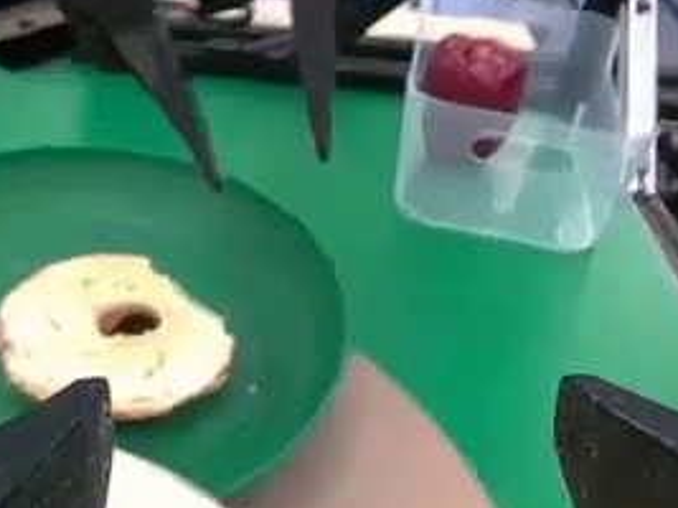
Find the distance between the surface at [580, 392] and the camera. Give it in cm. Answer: Around 10.4 centimetres.
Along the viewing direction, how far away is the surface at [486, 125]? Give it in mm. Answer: Around 466 millimetres.
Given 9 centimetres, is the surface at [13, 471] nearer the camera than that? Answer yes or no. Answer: Yes.
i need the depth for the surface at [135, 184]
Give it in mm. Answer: Around 446 millimetres.
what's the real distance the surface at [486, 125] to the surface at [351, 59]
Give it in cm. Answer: Around 22.0 centimetres.
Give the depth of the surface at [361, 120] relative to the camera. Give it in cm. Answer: Around 61.0 centimetres.
